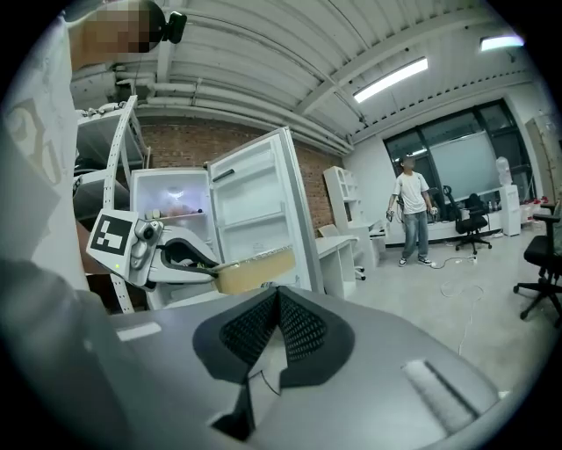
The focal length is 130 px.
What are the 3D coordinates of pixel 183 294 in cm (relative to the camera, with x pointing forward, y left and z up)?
(63.7, 58.9, -43.3)

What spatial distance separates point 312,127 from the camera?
1.94 m

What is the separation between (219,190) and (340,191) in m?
2.15

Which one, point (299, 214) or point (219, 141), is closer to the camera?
point (299, 214)

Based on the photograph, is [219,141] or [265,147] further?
[219,141]

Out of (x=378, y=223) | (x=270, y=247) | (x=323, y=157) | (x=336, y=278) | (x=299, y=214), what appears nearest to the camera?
(x=299, y=214)

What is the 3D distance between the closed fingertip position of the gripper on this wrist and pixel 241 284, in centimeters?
9.7

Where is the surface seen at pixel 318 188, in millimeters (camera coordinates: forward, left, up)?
(2269, -669, 615)

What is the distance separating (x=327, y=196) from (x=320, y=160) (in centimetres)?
78.6

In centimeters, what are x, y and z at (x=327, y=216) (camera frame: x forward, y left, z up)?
(229.9, -84.8, 11.6)

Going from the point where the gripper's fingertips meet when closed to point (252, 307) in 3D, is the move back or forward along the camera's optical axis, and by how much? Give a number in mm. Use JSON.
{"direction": "back", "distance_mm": 35}

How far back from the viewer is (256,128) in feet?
5.77

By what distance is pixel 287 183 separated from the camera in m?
0.53

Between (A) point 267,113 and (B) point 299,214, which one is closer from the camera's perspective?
(B) point 299,214

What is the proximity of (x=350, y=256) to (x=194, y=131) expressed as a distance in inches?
95.42

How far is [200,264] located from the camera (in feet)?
0.64

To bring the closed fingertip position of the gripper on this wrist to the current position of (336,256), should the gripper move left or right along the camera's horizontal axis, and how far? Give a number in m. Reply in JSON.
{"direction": "right", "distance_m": 0.606}

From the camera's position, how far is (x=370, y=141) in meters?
2.50

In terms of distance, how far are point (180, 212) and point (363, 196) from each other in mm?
3317

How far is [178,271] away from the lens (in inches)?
6.39

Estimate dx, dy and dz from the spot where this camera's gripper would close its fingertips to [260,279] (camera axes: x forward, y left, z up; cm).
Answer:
(8.7, 2.4, -3.4)

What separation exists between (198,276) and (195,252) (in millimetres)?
38

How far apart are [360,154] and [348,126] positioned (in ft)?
2.39

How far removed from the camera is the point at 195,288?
691 mm

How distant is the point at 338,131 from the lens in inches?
97.89

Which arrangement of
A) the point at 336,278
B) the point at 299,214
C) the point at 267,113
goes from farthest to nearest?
the point at 267,113
the point at 336,278
the point at 299,214

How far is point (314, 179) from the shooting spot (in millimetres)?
2254
